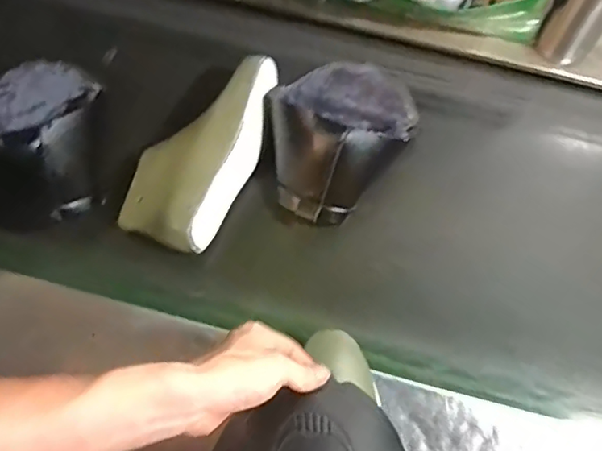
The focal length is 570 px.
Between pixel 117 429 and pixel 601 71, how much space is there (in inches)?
31.38

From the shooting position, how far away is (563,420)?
61.0 cm

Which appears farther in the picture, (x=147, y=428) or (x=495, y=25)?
(x=495, y=25)

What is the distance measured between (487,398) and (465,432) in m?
0.047

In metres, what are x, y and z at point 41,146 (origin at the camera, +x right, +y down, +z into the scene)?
(-0.281, -0.085, 0.619)

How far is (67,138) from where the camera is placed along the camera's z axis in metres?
0.642

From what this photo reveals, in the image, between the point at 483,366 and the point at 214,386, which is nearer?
the point at 214,386

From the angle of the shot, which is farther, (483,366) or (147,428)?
(483,366)

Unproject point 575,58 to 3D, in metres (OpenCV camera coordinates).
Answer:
(0.398, -0.242, 0.828)

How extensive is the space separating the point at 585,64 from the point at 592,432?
0.522 meters

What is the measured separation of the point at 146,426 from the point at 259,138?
16.21 inches

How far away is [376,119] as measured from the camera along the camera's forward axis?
77.9 cm

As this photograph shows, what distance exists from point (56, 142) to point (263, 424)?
0.385 m

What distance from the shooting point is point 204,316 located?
2.219ft

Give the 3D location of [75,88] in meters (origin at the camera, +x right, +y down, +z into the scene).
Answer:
(-0.314, -0.190, 0.796)

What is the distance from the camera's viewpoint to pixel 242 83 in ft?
2.253

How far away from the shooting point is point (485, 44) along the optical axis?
2.717ft

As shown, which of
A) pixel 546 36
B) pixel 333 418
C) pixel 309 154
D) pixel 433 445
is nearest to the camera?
pixel 333 418

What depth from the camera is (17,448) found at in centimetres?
34.2

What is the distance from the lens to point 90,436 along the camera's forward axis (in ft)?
1.226

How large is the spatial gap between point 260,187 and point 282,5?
0.335 m

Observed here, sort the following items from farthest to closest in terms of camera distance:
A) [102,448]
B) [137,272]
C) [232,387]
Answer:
[137,272] → [232,387] → [102,448]

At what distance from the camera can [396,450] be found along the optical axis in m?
0.498
